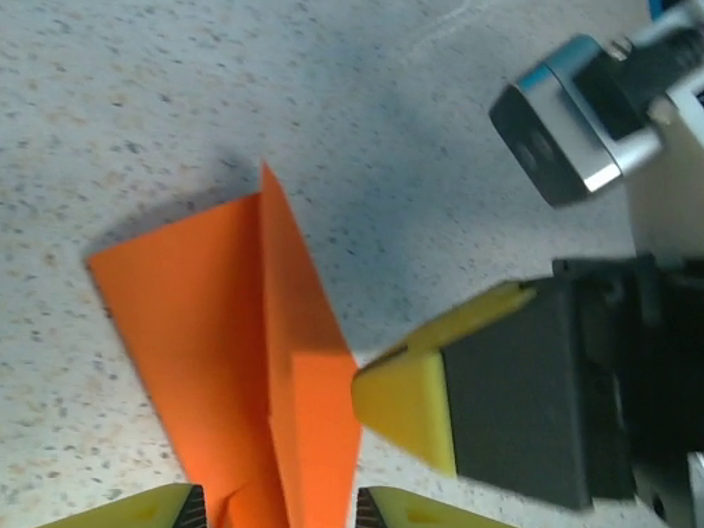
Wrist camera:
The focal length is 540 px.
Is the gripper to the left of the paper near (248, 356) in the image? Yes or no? No
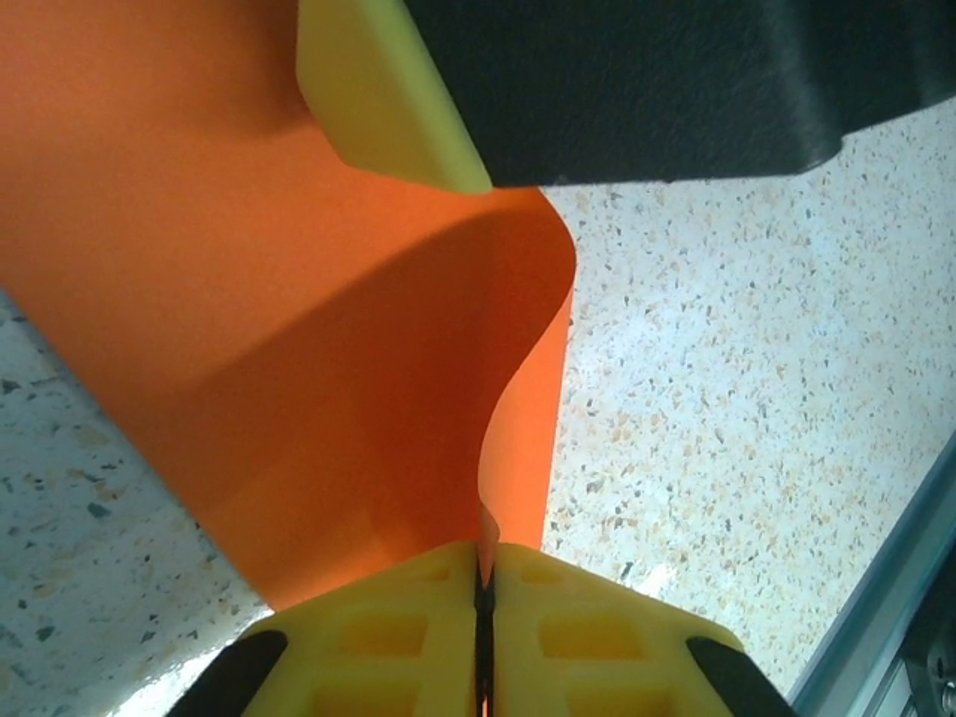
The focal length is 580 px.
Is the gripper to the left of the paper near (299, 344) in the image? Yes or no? No
